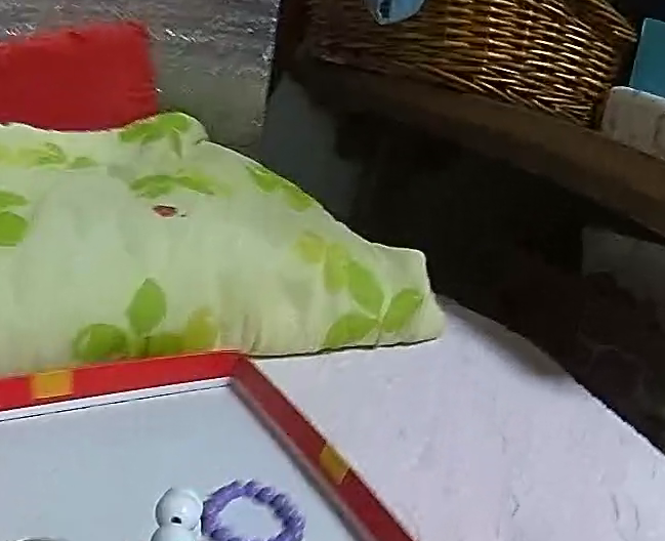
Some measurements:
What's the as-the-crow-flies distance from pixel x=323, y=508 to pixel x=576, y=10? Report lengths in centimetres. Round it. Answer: around 70 centimetres
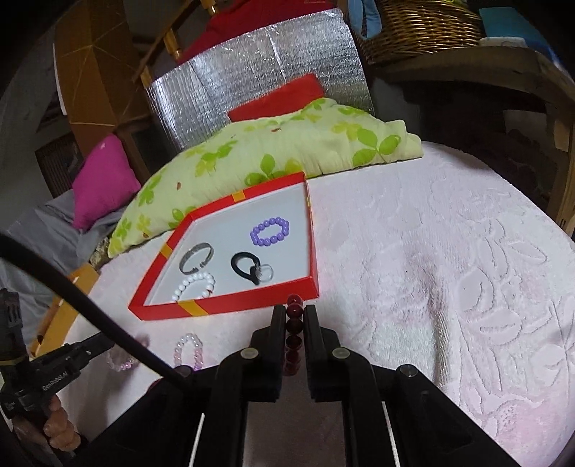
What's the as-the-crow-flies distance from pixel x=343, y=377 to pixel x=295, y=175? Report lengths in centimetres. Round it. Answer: around 38 centimetres
